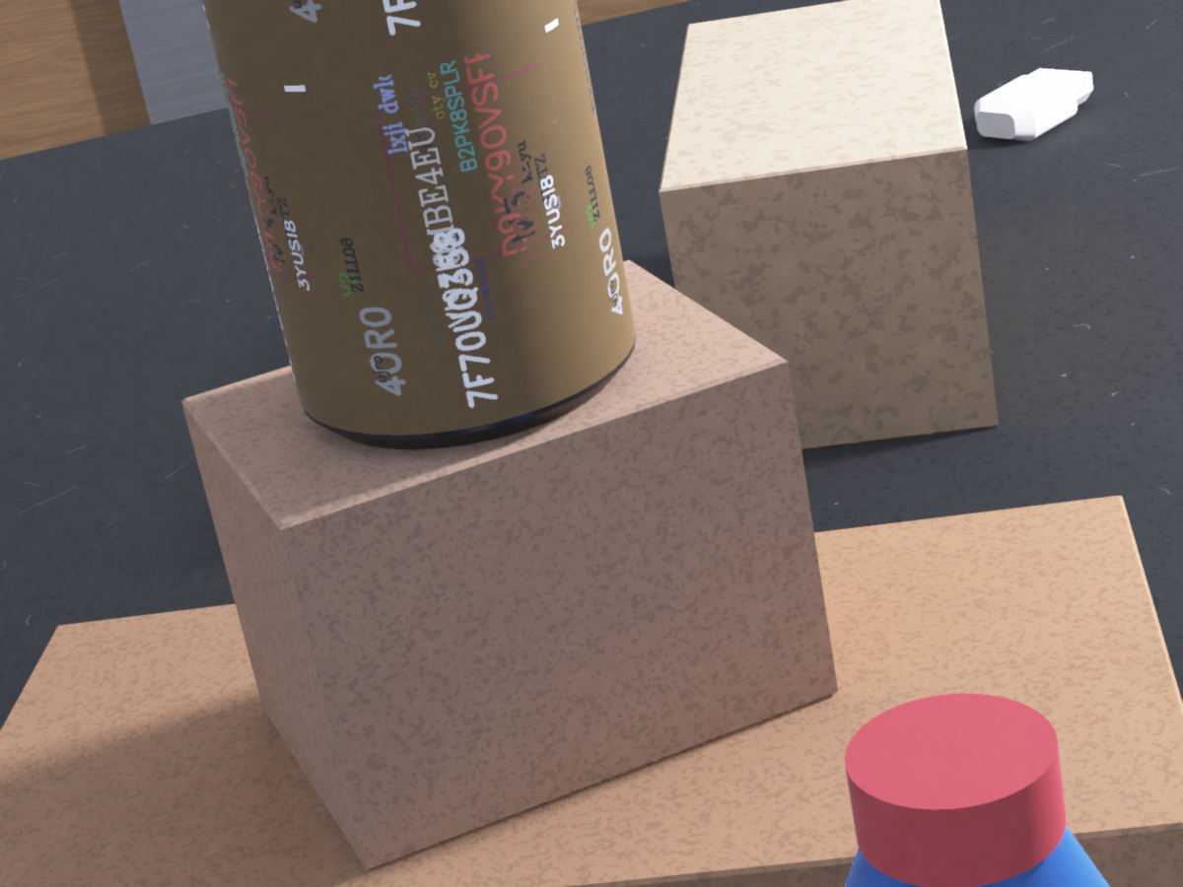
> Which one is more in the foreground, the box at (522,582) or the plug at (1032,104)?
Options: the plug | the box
the box
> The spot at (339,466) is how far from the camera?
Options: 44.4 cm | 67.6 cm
44.4 cm
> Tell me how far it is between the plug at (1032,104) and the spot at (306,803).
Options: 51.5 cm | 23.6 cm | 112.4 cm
51.5 cm
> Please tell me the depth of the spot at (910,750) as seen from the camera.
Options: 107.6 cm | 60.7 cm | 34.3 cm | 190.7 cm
34.3 cm
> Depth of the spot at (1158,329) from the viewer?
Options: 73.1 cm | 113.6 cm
73.1 cm
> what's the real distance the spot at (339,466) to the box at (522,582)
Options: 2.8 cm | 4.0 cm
4.0 cm
